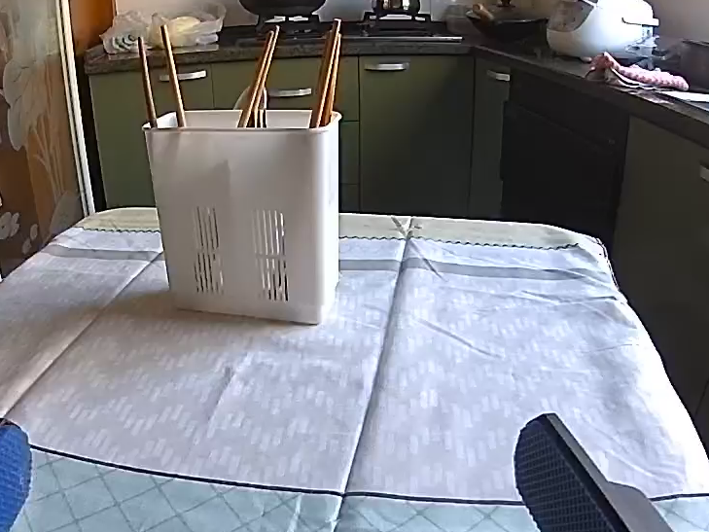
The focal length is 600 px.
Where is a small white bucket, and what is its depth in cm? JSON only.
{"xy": [246, 202], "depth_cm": 44.3}
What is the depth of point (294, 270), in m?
0.458
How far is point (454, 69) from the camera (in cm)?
184.4
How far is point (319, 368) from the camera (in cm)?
42.2
